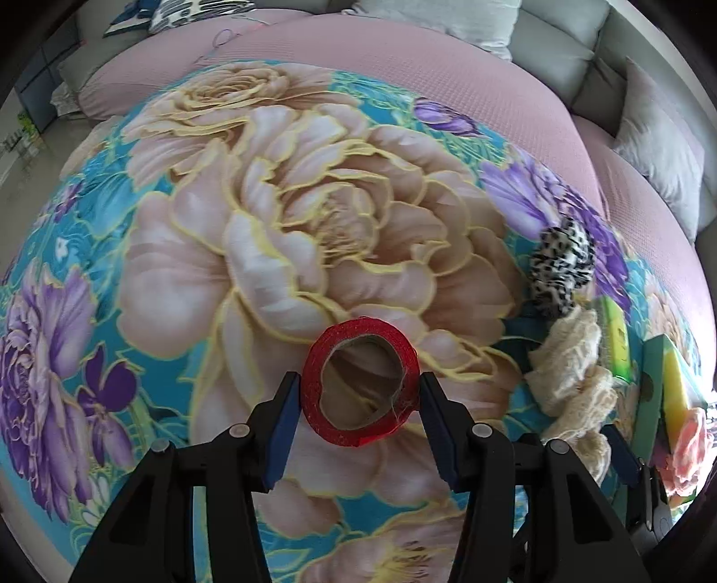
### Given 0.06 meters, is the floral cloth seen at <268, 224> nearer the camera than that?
No

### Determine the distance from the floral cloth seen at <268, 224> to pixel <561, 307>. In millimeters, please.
About 171 millimeters

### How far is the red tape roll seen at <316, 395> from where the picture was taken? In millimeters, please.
About 112 millimeters

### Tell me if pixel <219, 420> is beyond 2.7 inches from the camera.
Yes

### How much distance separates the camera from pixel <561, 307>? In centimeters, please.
About 12.0 centimeters

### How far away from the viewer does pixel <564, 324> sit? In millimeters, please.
About 118 millimeters

